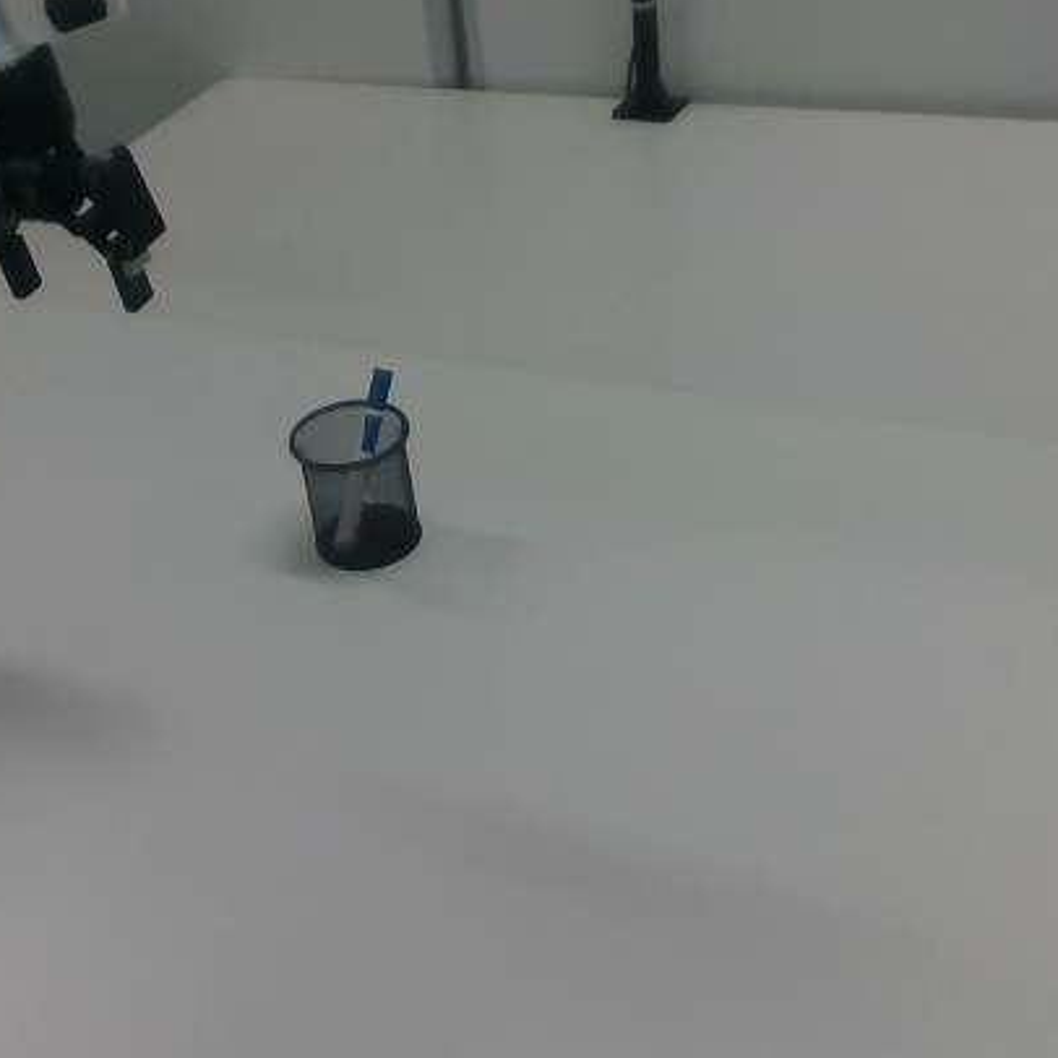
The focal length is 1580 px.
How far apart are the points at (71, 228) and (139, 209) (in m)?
0.042
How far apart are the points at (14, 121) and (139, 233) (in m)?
0.095
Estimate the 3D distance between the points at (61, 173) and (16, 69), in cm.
6.3
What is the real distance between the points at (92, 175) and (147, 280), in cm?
8.4
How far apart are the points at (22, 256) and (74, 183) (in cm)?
10.6
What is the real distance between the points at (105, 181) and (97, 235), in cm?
4.4
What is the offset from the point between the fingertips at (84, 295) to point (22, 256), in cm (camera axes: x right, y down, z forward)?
-4.2, -2.6, 1.0
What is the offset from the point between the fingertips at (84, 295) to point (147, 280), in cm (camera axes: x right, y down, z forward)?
4.6, -0.6, -3.5
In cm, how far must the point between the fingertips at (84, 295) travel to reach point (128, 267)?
6.3
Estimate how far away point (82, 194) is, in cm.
94.4
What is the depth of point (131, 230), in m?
0.921
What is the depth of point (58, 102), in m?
0.909
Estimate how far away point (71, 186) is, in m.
0.923
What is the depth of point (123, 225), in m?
0.919
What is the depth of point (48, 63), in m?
0.899
